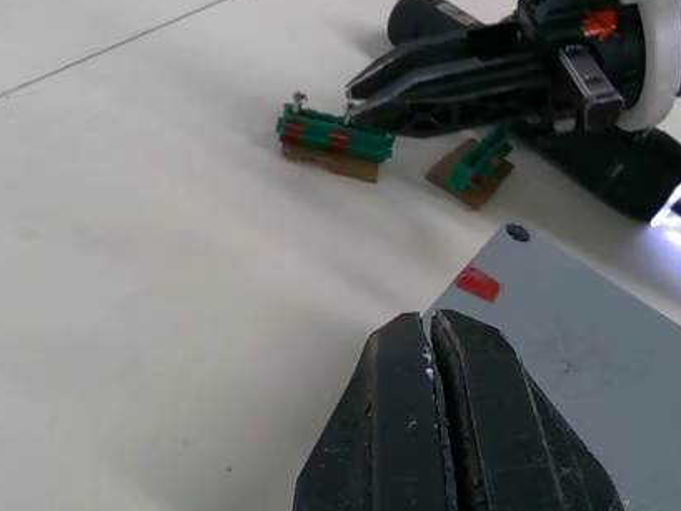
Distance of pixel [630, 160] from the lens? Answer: 269 millimeters.
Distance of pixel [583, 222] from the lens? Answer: 276 millimeters.
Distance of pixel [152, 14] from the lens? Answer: 321 millimeters.
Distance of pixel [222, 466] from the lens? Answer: 172 millimeters.
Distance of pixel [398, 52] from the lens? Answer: 262 millimeters.
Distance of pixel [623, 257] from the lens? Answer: 267 millimeters.
